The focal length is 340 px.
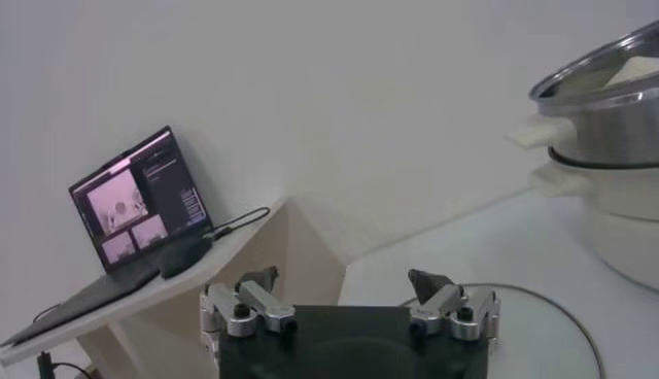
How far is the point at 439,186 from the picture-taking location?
69.4cm

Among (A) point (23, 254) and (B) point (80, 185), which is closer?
(B) point (80, 185)

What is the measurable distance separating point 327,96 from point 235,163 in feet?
0.86

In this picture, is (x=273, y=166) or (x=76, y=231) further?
(x=76, y=231)

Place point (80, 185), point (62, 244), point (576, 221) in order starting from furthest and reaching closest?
point (62, 244) → point (80, 185) → point (576, 221)

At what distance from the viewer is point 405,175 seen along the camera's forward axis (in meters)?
0.70

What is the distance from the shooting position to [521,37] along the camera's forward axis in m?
0.59

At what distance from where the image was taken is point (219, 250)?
1.803 ft

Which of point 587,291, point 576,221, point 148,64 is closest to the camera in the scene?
point 587,291

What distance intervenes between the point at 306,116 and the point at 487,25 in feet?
1.24

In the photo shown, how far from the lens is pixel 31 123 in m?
0.85

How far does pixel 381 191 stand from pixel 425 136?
14.4 centimetres

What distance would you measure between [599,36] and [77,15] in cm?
105.1

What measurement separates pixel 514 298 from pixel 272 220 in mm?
524

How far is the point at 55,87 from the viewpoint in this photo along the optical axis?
81.1cm

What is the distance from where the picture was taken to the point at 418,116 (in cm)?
66.6

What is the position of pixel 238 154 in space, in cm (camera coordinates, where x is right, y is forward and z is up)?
(-21.0, 76.7, 8.2)

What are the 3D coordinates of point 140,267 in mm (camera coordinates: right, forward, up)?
(-392, 692, -156)

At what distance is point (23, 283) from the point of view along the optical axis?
1002mm

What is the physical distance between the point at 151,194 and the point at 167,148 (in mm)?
121

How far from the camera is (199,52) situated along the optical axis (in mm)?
722

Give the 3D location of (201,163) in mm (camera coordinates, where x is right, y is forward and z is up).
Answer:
(-304, 790, 65)

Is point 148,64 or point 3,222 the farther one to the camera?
point 3,222
